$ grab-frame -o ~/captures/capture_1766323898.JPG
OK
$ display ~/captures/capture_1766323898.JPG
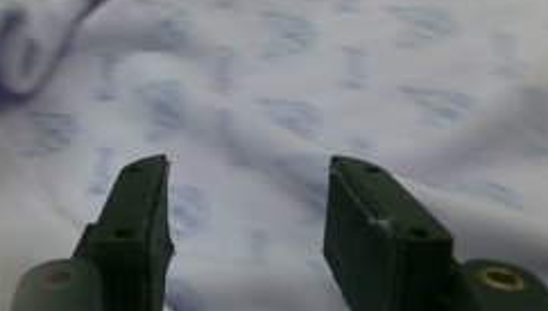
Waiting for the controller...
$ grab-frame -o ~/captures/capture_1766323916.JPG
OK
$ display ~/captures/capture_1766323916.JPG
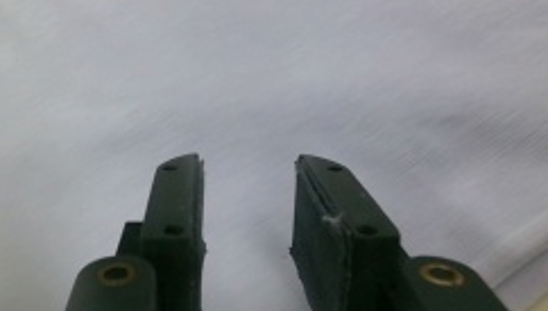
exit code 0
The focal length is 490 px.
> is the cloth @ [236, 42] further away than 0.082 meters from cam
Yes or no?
Yes.
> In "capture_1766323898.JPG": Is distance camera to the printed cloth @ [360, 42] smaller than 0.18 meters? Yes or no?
No.
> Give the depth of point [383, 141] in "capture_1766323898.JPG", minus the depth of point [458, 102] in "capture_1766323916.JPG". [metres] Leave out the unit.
0.04
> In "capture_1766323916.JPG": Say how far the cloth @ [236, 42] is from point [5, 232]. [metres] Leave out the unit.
0.11
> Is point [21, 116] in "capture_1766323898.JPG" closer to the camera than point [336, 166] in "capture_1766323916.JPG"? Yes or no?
No.
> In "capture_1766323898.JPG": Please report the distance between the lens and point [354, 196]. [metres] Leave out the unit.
0.09
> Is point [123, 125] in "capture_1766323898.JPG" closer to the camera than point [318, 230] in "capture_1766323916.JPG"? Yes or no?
No.
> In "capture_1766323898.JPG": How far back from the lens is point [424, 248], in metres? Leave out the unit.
0.07
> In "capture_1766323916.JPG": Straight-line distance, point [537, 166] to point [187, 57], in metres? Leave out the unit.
0.12
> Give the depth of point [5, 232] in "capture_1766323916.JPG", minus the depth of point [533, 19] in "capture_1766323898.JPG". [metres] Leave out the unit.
-0.06
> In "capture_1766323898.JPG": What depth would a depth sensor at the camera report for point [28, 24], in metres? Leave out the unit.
0.25
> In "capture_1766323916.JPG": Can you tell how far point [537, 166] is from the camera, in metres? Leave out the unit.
0.15
